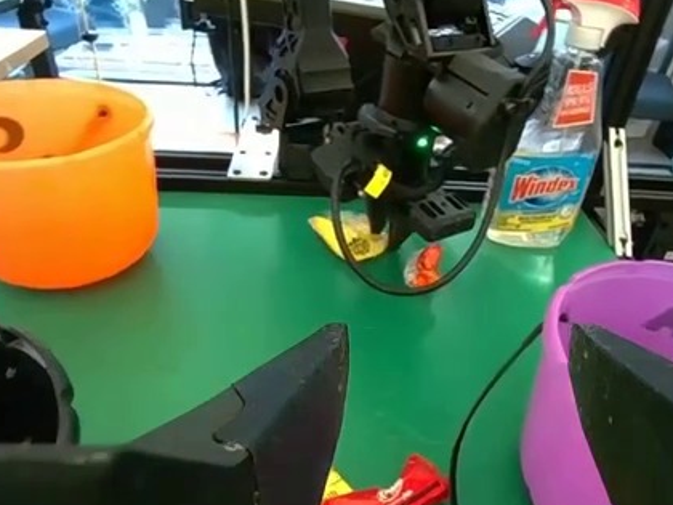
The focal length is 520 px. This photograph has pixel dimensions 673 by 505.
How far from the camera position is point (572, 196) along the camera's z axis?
0.519m

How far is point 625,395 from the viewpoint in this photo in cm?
7.4

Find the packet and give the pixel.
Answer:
[356,233]

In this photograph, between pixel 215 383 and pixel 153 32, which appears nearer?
pixel 215 383

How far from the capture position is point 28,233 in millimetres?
410

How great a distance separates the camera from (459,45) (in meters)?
0.377

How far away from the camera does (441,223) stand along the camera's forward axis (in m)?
0.442

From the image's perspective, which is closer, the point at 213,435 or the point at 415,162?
the point at 213,435

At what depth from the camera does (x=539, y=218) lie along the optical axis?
1.748 ft

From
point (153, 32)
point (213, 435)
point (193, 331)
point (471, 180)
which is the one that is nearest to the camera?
point (213, 435)

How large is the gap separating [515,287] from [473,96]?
0.711ft

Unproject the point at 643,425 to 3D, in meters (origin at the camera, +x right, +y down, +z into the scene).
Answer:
(0.044, 0.025, 0.070)

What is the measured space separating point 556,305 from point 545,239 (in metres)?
0.294

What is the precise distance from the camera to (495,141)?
0.371 m

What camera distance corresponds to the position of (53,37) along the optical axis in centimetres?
187.0

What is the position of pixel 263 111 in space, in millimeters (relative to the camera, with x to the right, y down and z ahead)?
(-79, -156, 587)

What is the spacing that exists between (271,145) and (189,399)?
386 mm

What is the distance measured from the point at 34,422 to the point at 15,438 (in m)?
0.025
